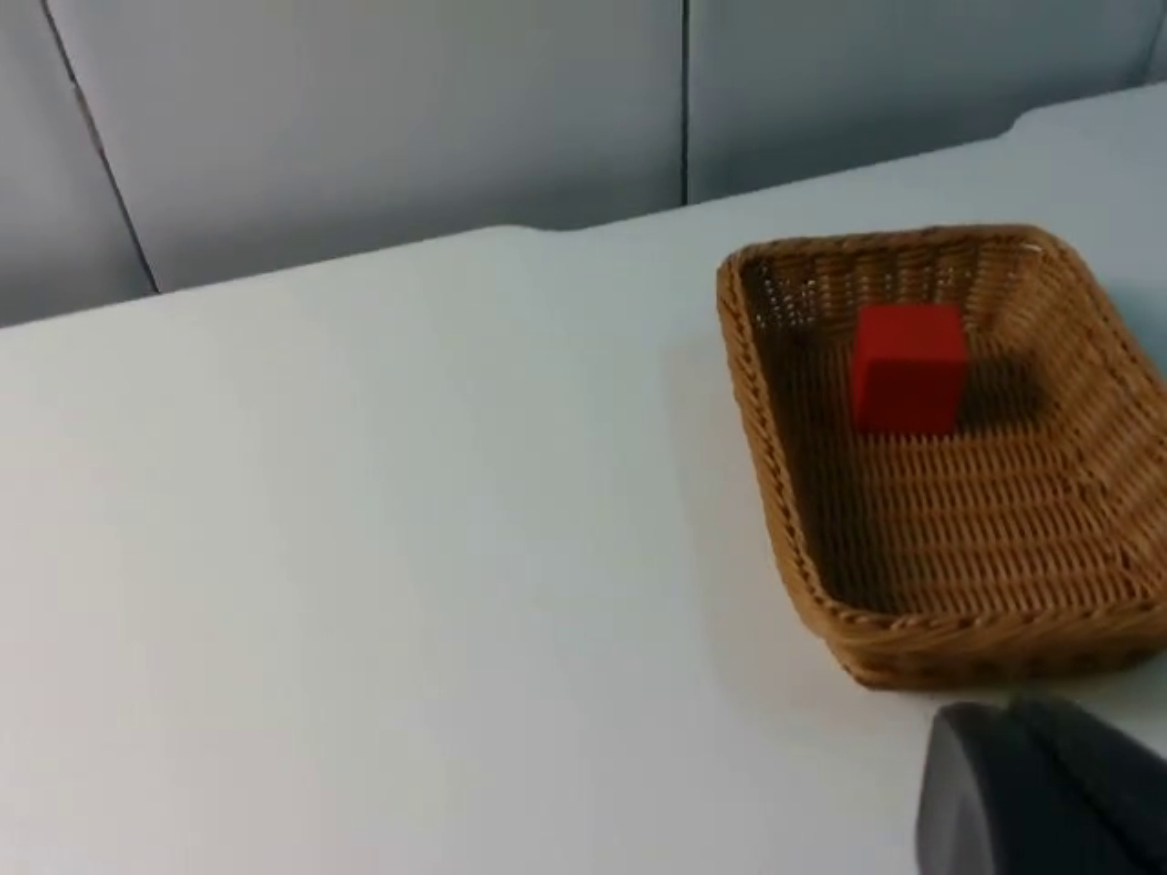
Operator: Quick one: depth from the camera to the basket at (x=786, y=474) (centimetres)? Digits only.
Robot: 51.8
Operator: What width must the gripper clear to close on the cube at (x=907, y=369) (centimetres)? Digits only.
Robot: 5.8
